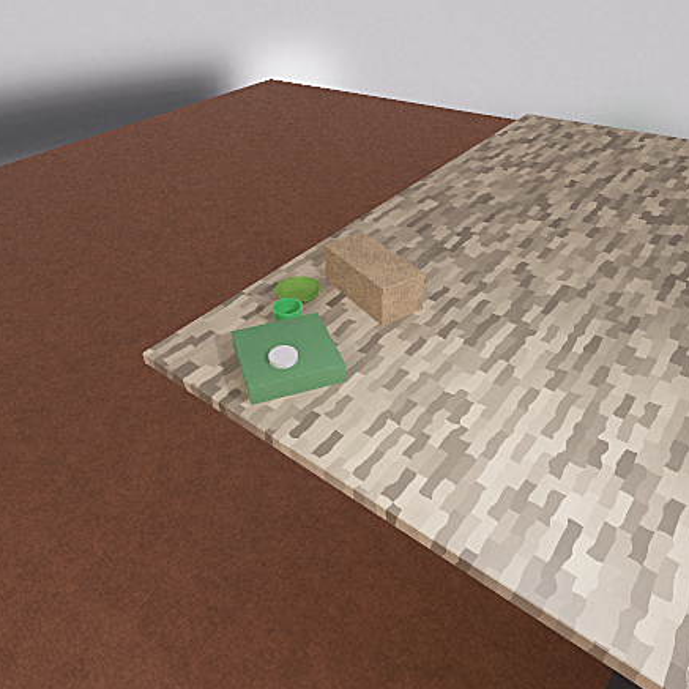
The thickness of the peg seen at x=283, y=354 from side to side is 5.4 centimetres.
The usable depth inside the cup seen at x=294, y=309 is 4.4 centimetres.
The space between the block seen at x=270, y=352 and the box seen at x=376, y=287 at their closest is 11.3 centimetres.
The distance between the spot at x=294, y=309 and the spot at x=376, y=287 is 18.7 centimetres.
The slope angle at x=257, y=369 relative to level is 0°.
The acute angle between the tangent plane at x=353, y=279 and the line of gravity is 1°.
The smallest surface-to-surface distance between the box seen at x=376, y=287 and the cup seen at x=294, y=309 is 12.6 centimetres.
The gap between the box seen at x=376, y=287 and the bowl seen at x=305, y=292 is 4.0 centimetres.
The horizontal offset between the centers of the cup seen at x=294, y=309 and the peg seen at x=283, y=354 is 16.5 centimetres.
